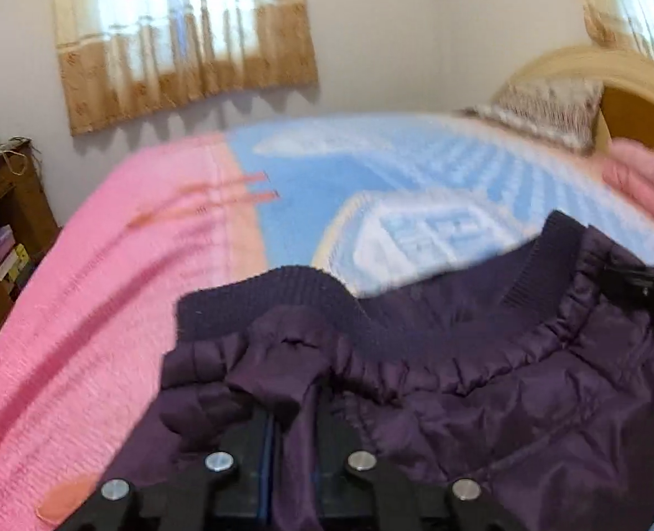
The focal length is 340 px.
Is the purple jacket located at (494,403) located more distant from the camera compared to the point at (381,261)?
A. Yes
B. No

B. No

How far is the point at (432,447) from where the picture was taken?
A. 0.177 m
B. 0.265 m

A. 0.177 m

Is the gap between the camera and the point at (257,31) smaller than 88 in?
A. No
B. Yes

B. Yes

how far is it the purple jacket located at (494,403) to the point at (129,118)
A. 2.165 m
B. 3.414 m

A. 2.165 m

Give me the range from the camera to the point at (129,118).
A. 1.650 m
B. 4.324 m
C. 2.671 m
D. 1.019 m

A. 1.650 m

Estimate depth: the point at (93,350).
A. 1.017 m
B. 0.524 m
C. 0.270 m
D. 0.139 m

C. 0.270 m

